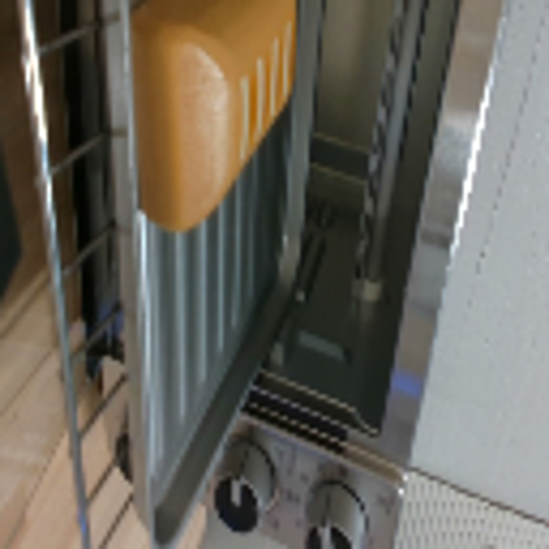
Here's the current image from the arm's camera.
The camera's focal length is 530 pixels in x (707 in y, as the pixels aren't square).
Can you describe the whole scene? The view is turned on its side and shows a small silver oven with its front open, its dark interior and heating rod visible. A ridged metal tray with a smooth orange-brown piece that has slots in it is by the opening, next to a wire rack. Control knobs are on the oven's panel, and a light wooden surface shows at the lower left.
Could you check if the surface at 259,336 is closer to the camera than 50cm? Yes.
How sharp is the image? Rather blurry and low in resolution.
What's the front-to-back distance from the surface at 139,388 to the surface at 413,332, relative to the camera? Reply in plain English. 8.1cm more distance.
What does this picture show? It shows a ridged metal tray with an orange-brown slotted object on it, in front of an open toaster oven with a wire rack to the side.
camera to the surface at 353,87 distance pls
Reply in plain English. It's roughly 52.5cm from the lens.
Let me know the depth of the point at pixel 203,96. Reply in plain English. Its depth is about 17.5cm.
